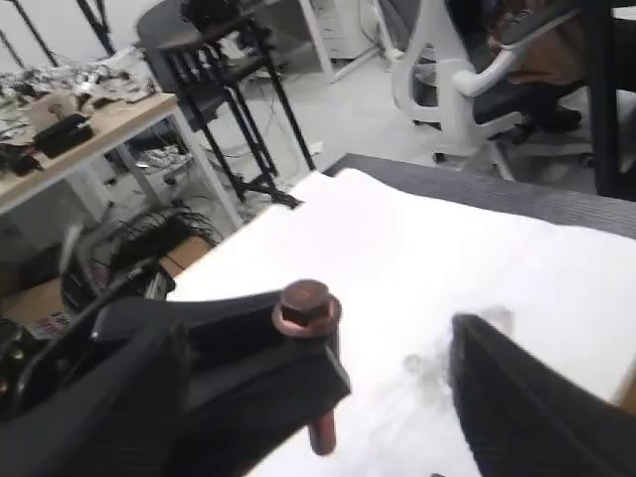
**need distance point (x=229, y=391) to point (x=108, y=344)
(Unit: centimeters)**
5.2 centimeters

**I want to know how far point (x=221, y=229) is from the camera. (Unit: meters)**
2.323 meters

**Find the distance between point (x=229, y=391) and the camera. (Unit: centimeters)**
13.7 centimeters

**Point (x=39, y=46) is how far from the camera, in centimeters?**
308.1 centimeters

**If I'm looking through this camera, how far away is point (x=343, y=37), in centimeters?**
355.6 centimeters

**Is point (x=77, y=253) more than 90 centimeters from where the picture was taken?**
Yes

